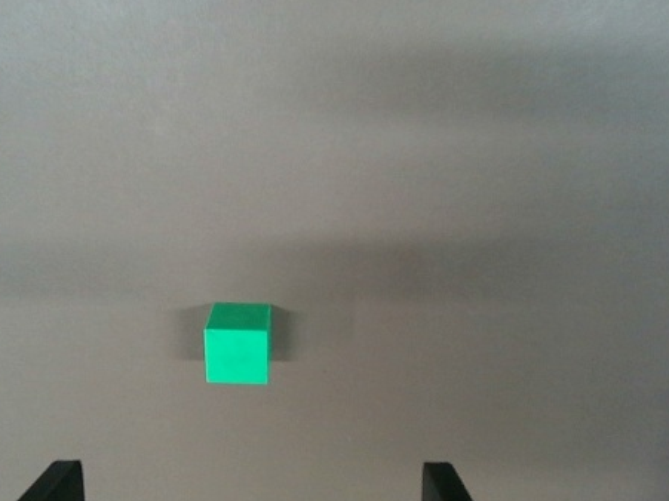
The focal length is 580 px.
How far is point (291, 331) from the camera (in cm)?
33.6
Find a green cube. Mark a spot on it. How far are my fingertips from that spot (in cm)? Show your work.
Where the fingertips would meet: at (254, 499), depth ≈ 16.4 cm
Green cube: at (238, 328), depth ≈ 31.0 cm
Forward = object depth - fingertip depth = 31.0 - 16.4 = 14.6 cm
Right of the fingertips ≈ -1.8 cm
Down from the fingertips ≈ -3.7 cm
Distance = √(forward² + right² + down²) = √(14.6² + (-1.8)² + (-3.7)²) = 15.2 cm
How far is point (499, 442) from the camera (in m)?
0.362
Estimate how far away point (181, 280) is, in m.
0.325
